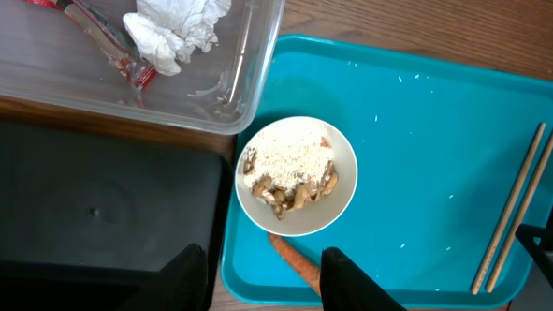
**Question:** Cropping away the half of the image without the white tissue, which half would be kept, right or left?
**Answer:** left

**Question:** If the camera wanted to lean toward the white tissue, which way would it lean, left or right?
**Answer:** left

